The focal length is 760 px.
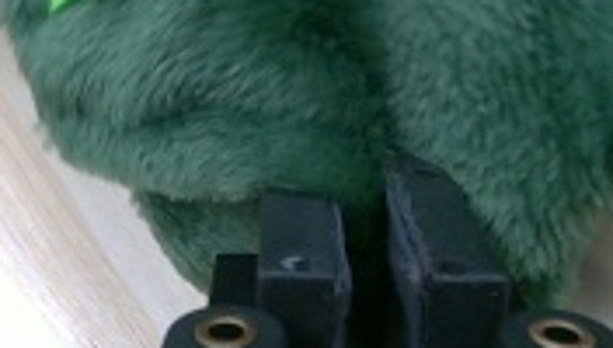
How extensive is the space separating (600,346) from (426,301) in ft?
0.050

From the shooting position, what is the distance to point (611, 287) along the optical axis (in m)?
0.139

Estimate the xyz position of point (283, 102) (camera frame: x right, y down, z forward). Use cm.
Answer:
(-0.3, -0.8, 8.9)

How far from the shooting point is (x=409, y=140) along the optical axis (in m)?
0.094

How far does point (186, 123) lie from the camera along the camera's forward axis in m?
0.090

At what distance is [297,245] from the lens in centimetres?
7.8

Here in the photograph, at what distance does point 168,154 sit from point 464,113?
35 mm

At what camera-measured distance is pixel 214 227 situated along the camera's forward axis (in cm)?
9.7

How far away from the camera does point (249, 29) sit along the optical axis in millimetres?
86

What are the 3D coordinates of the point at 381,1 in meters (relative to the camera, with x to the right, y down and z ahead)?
(0.009, -0.020, 0.090)

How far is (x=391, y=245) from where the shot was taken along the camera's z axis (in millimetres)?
85

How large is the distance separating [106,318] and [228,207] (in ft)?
0.222

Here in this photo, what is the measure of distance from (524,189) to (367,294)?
0.87 inches

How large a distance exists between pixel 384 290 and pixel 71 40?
0.155 ft

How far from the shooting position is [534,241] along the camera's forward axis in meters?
0.091

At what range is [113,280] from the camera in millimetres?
154

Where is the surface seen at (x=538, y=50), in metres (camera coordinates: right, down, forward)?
(0.028, -0.015, 0.093)

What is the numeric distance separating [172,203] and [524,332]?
0.158 ft
